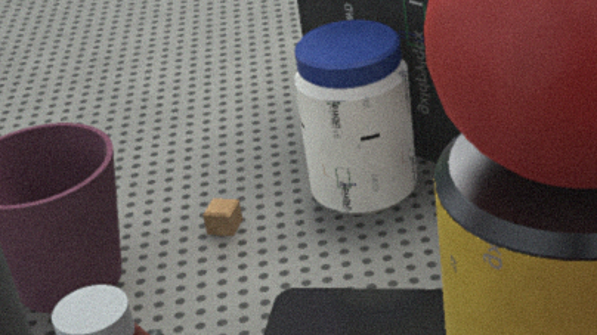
Please tell me the depth of the point at (560,101) as seen from the camera. Use millimeters. Roughly is fine. 222 mm.
How long would a straight line from the cup seen at (61,225) to the jar seen at (355,117) be in millimeters? Roughly is fine. 164 mm.
Depth of the block seen at (222,217) from the viewer in millimeters? Roughly is fine. 616 mm.
How far is the cup seen at (61,225) from me, looking through this camera in millimeters? Roughly is fine. 548 mm.
ok so the point at (59,108) and the jar seen at (355,117), which one is further away from the camera in this shot The point at (59,108).
